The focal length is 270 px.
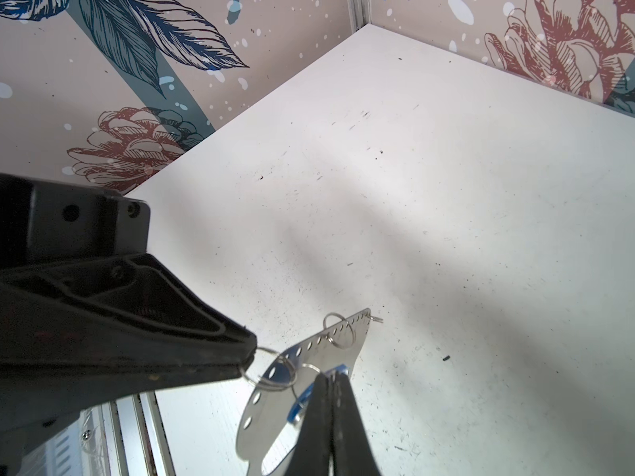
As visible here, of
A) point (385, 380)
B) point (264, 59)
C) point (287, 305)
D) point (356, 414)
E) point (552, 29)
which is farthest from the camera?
point (264, 59)

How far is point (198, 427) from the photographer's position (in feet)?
1.036

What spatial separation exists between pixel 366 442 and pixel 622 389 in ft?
1.038

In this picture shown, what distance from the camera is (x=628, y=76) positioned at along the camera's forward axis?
349 millimetres

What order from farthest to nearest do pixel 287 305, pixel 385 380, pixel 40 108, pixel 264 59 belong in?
pixel 264 59
pixel 40 108
pixel 287 305
pixel 385 380

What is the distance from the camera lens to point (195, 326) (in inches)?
4.57

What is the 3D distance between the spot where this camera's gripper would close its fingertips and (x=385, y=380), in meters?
0.220

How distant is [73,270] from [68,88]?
0.571 meters

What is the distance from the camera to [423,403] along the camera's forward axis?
264 millimetres

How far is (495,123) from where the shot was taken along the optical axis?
398mm

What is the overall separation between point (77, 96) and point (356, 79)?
1.685 ft

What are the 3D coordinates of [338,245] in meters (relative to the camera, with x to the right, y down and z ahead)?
(0.031, 0.010, 0.375)

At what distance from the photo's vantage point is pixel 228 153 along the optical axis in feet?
1.773

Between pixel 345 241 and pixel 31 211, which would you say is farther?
pixel 345 241

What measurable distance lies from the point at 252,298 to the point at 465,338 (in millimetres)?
264

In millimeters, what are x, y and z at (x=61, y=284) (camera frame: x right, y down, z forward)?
(-86, 14, 96)

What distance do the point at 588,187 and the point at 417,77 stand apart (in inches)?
12.94

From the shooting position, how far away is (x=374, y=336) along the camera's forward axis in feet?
1.003

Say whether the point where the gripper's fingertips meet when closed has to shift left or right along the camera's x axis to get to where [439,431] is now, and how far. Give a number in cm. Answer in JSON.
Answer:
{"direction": "right", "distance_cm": 11.2}

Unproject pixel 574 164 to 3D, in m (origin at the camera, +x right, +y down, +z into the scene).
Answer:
(0.340, -0.092, 0.333)

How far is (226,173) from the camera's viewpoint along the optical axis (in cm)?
51.3

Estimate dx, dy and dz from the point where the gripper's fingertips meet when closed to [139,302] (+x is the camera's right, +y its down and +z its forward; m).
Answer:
(-0.084, -0.022, 0.031)

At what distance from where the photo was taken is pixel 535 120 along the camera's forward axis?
0.380 meters

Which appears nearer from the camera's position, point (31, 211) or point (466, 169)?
point (31, 211)

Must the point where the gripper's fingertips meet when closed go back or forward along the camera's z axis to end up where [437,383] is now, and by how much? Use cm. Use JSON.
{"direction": "forward", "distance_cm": 17.3}

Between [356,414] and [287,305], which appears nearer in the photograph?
[356,414]

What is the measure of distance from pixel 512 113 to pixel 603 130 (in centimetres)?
11.3
